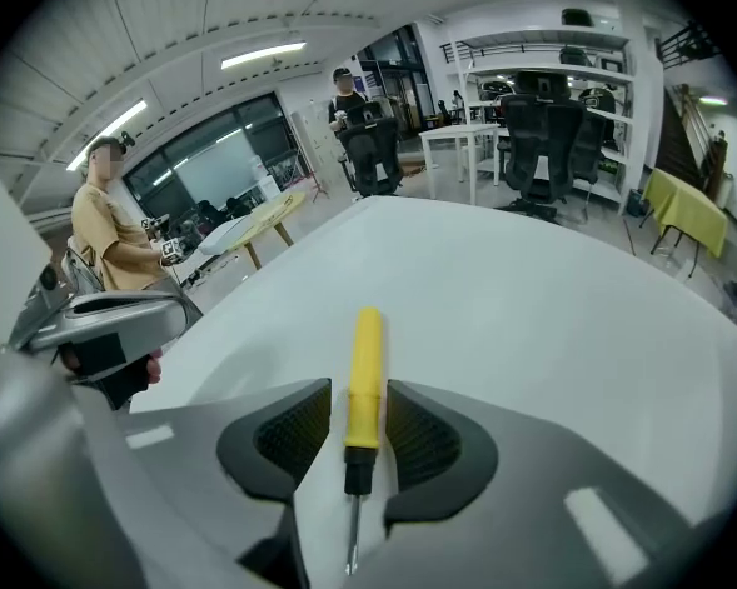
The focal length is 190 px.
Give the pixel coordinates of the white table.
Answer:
[563, 318]

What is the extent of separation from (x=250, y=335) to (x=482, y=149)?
3568mm

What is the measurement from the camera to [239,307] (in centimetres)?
23.8

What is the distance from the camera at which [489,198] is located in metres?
1.781

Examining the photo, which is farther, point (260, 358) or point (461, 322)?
point (260, 358)

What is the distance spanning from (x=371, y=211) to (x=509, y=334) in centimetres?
27.2

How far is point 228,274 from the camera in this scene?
8.330 ft

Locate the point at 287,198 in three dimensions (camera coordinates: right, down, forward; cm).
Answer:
(-45.6, -54.6, 94.5)

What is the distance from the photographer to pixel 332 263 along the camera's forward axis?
23.9 centimetres

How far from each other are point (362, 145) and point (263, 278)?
166.8 cm

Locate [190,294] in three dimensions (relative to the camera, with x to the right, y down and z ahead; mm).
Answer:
(-3177, 10, 2604)

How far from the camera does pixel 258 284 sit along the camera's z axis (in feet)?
0.857

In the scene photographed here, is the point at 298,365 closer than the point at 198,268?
Yes

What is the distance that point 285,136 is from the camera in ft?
10.911

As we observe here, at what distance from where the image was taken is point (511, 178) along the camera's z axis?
1.041 m

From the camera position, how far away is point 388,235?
0.794 ft

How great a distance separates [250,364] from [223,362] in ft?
0.163

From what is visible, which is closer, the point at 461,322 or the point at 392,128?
the point at 461,322

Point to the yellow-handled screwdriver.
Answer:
(363,355)
